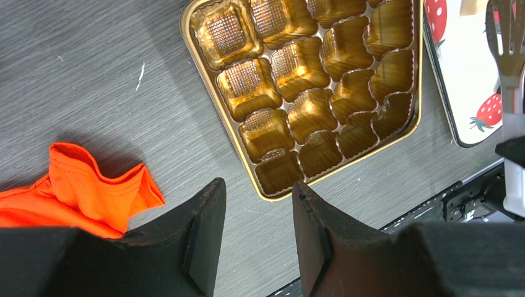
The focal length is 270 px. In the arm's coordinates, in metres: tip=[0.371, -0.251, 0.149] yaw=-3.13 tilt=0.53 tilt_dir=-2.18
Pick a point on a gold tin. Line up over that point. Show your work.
Gold tin: at (309, 63)
Where the gripper would land: (227, 132)
Offset right in the picture ≈ 0.082 m
Offset up in the picture ≈ 0.047 m
Picture right, in the arm's axes = (cos(yaw), sin(yaw)) = (cos(-3.13), sin(-3.13)) = (-1.000, -0.012)
Picture up, in the arm's axes = (-sin(yaw), cos(yaw)) = (0.012, -1.000)
Move = offset right · picture right + offset up · picture up = 0.082 · (-1.000, -0.012) + 0.047 · (0.012, -1.000) = (-0.081, -0.048) m
Goal = tip + move = (0.371, -0.251) + (-0.081, -0.048) = (0.290, -0.299) m
Length of the move = √((-0.081)² + (-0.048)²) = 0.094 m
Lined up before the move (within 0.02 m)? 0.094 ≥ 0.02, so no
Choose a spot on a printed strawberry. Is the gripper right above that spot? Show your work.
Printed strawberry: at (489, 114)
Where the gripper would land: (227, 132)
Offset right in the picture ≈ 0.391 m
Offset up in the picture ≈ -0.039 m, ignoring height (the point only appears above the landing spot because of the viewpoint)
Picture right, in the arm's axes = (cos(yaw), sin(yaw)) = (cos(-3.13), sin(-3.13)) = (-1.000, -0.012)
Picture up, in the arm's axes = (-sin(yaw), cos(yaw)) = (0.012, -1.000)
Move = offset right · picture right + offset up · picture up = 0.391 · (-1.000, -0.012) + (-0.039) · (0.012, -1.000) = (-0.391, 0.034) m
Goal = tip + move = (0.371, -0.251) + (-0.391, 0.034) = (-0.020, -0.217) m
Length of the move = √((-0.391)² + 0.034²) = 0.392 m
Lined up (within 0.02 m)? 0.392 ≥ 0.02, so no
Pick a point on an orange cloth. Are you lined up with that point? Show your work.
Orange cloth: at (84, 200)
Where the gripper would land: (227, 132)
Offset right in the picture ≈ -0.127 m
Offset up in the picture ≈ -0.062 m
Picture right, in the arm's axes = (cos(yaw), sin(yaw)) = (cos(-3.13), sin(-3.13)) = (-1.000, -0.012)
Picture up, in the arm's axes = (-sin(yaw), cos(yaw)) = (0.012, -1.000)
Move = offset right · picture right + offset up · picture up = -0.127 · (-1.000, -0.012) + (-0.062) · (0.012, -1.000) = (0.126, 0.064) m
Goal = tip + move = (0.371, -0.251) + (0.126, 0.064) = (0.497, -0.187) m
Length of the move = √(0.126² + 0.064²) = 0.141 m
Lined up (within 0.02 m)? 0.141 ≥ 0.02, so no
